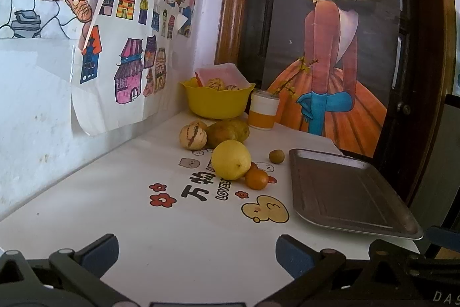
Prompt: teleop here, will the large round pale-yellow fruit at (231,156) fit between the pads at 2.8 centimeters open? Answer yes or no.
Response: No.

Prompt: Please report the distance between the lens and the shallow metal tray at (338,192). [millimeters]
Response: 359 millimeters.

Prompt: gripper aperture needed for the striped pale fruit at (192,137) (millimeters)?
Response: 49 millimeters.

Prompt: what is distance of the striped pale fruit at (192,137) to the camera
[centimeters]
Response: 42.0 centimeters.

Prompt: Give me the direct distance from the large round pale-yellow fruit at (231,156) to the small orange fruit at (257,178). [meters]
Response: 0.047 meters.

